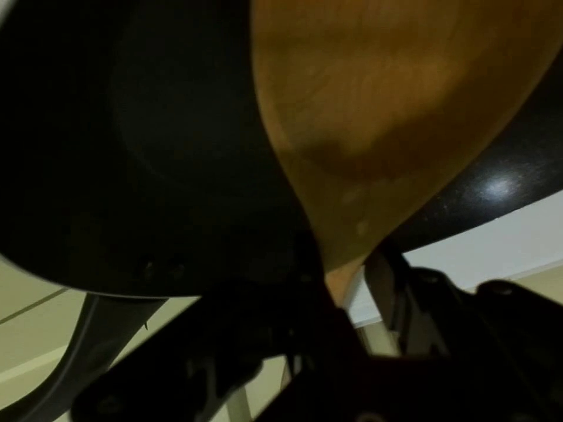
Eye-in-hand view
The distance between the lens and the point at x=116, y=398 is 80mm.
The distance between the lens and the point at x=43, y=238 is 134mm.
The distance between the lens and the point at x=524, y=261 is 306mm.
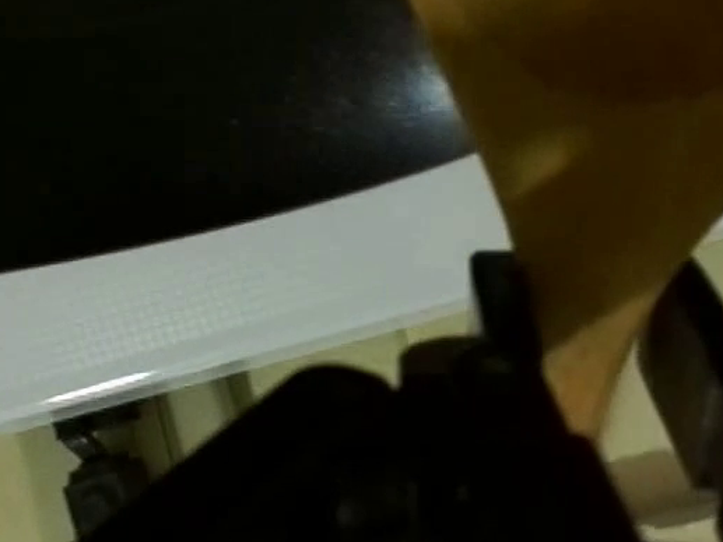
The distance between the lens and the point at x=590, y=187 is 149mm.
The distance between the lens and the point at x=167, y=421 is 359mm.
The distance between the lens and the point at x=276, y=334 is 303mm.
